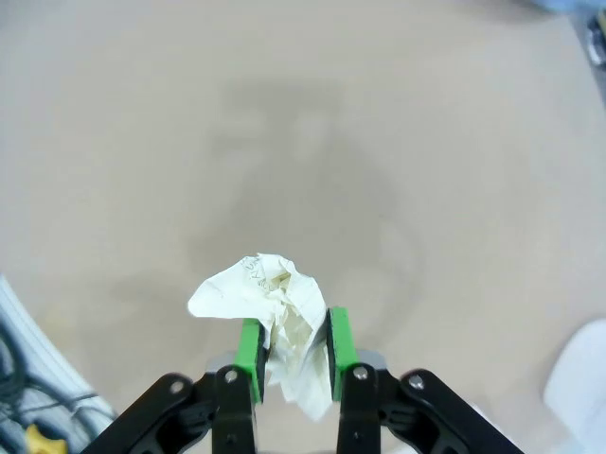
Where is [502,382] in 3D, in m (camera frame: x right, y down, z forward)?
(0.216, 0.161, 0.305)

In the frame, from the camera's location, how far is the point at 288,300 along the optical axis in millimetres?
132

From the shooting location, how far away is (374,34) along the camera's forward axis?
21.0cm

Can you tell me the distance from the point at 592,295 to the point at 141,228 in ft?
1.506

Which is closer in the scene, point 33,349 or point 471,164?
point 471,164

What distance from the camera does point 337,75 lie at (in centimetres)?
21.8

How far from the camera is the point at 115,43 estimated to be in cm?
19.9

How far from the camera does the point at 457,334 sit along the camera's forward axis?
11.05 inches

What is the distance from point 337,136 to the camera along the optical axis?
23.0 centimetres

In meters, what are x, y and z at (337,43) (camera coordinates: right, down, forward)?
(0.024, -0.132, 0.211)

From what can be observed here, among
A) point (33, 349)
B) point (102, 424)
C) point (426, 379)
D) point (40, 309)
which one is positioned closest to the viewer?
point (426, 379)

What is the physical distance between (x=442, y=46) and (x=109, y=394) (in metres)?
0.426

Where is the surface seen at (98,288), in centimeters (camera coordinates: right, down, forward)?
(-16.9, 4.5, 24.8)

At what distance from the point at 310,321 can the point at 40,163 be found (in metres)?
0.249

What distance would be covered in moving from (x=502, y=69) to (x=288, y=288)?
0.790 ft

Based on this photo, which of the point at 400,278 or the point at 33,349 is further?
the point at 33,349

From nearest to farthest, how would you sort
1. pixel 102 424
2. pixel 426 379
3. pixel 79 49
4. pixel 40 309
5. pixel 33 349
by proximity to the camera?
1. pixel 426 379
2. pixel 79 49
3. pixel 40 309
4. pixel 33 349
5. pixel 102 424

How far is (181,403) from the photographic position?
87 mm

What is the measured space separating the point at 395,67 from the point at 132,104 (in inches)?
7.44

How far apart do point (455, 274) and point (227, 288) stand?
0.207 meters

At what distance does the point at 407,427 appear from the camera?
90 millimetres

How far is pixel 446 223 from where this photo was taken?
252mm
